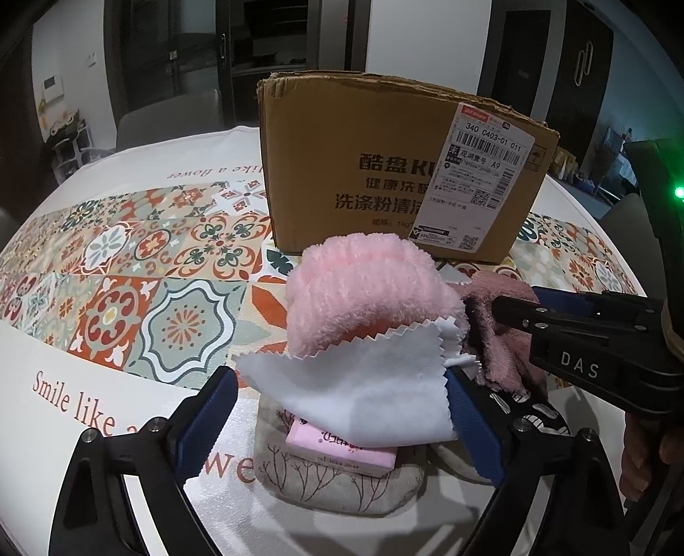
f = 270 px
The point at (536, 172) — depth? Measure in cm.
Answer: about 17.0 cm
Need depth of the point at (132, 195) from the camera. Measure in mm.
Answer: about 332 mm
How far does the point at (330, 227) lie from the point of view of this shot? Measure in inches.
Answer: about 8.6 in
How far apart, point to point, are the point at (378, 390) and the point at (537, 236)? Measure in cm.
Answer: about 34.9 cm
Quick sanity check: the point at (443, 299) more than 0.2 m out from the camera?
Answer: no
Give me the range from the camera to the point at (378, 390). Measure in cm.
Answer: about 10.1 cm
